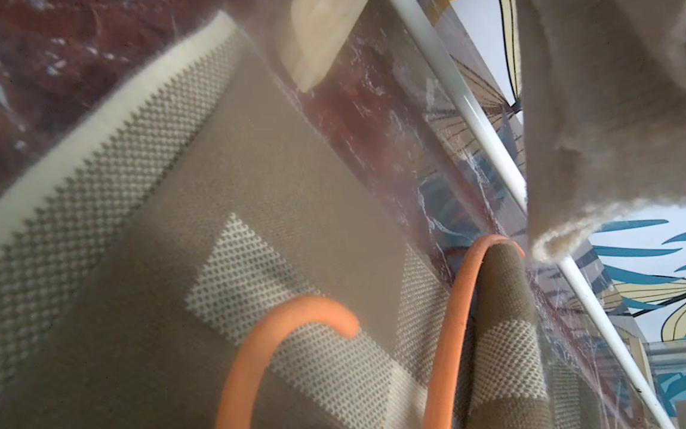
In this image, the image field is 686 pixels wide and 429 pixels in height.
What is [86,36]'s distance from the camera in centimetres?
11.0

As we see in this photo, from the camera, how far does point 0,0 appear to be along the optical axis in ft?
0.31

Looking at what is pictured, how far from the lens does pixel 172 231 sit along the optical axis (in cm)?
10.2

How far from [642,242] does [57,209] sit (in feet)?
2.25

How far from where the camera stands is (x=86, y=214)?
0.292 ft

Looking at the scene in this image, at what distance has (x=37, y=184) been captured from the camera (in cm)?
8.5

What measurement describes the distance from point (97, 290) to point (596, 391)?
0.45 meters

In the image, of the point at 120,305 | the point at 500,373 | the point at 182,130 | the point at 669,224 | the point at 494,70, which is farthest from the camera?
the point at 669,224

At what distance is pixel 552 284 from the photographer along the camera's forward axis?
1.265 feet

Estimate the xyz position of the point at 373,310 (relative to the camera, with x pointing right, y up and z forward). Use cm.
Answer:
(1.1, -3.6, 15.7)

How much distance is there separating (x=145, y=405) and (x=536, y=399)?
154 mm

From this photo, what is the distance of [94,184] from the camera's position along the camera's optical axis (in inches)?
3.61

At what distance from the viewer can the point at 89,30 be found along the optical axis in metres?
0.11

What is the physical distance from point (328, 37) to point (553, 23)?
3.56 inches

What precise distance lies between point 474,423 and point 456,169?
6.53 inches

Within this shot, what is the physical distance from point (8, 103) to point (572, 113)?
0.17 metres

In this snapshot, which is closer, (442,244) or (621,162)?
(621,162)

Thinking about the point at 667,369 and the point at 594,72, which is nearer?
the point at 594,72

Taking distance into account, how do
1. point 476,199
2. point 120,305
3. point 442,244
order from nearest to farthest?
point 120,305 → point 442,244 → point 476,199

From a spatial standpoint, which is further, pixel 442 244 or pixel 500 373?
pixel 442 244

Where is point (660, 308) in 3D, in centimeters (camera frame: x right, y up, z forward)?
(49.3, -14.0, 66.7)

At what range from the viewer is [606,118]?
144 millimetres

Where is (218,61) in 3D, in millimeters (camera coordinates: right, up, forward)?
(-42, 47, 131)
